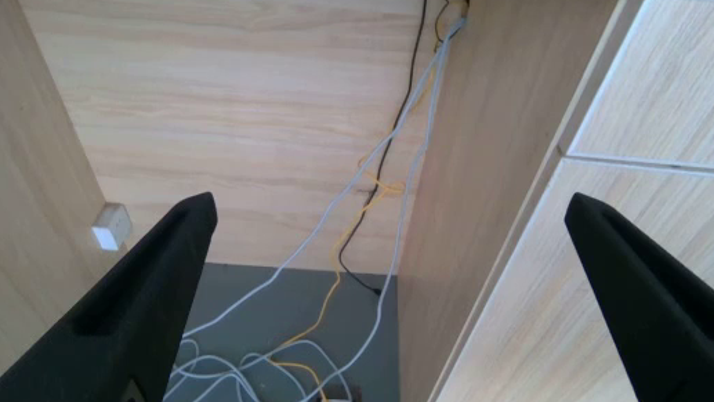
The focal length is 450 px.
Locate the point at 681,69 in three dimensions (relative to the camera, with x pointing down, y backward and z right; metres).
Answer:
(-0.088, -0.318, 0.219)

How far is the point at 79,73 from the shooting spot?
0.93 meters

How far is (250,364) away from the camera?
3.600ft

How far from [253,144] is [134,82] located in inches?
10.10

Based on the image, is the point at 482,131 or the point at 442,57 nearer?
the point at 482,131

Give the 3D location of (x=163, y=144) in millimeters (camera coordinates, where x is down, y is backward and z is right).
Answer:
(-122, -1035, -425)

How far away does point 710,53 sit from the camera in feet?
1.02

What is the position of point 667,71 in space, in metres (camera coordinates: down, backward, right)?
(-0.088, -0.320, 0.211)

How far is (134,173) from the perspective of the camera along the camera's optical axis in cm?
109.7

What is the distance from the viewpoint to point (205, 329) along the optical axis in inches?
45.42

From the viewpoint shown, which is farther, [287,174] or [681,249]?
[287,174]

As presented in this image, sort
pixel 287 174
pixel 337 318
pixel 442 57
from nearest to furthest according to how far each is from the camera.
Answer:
pixel 442 57 < pixel 287 174 < pixel 337 318

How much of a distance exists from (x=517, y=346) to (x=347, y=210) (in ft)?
2.04

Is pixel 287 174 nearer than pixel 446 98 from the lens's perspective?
No

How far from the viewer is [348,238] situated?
3.978 ft

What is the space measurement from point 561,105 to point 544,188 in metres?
0.07

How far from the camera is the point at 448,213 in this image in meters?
0.76

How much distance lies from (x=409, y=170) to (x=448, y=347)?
1.505 ft

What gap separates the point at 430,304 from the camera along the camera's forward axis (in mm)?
826

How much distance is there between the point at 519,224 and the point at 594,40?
0.18m

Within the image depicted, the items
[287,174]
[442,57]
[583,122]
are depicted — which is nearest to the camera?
[583,122]

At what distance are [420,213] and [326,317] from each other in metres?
0.39

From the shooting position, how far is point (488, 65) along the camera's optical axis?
0.62m
